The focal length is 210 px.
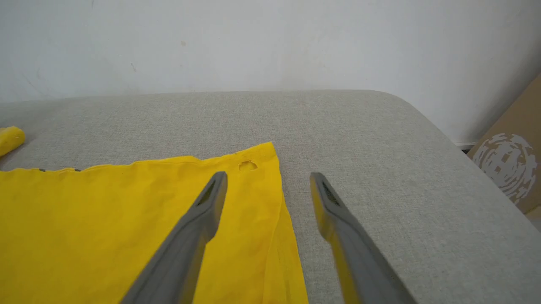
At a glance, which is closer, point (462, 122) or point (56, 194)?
point (56, 194)

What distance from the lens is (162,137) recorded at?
0.860 feet

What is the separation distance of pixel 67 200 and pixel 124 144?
0.087 metres

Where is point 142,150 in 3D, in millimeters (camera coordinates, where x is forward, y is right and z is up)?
(242, -148, 1)

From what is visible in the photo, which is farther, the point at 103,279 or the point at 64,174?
the point at 64,174

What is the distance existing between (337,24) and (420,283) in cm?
47.5

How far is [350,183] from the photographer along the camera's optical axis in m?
0.217

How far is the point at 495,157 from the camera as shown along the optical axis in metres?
0.583

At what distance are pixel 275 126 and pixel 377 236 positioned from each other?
0.581 ft

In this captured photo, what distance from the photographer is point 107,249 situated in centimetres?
15.8

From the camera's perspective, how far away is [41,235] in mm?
162

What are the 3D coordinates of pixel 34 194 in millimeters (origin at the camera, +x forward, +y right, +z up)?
(188, -224, -41)

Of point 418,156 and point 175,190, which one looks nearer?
point 175,190

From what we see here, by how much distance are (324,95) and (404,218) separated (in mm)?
260

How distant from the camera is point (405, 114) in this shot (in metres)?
0.346

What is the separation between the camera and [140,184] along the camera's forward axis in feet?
0.653

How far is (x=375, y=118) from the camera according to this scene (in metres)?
0.324

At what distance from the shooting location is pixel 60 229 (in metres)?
0.167

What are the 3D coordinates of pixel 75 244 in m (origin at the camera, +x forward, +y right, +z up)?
(0.159, -0.154, -0.074)

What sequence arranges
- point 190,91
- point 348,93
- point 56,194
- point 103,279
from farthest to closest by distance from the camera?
point 190,91 → point 348,93 → point 56,194 → point 103,279

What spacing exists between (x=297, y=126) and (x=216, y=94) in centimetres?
17.4

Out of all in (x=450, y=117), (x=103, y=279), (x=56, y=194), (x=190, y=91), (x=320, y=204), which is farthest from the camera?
(x=450, y=117)

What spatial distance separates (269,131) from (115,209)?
0.185m
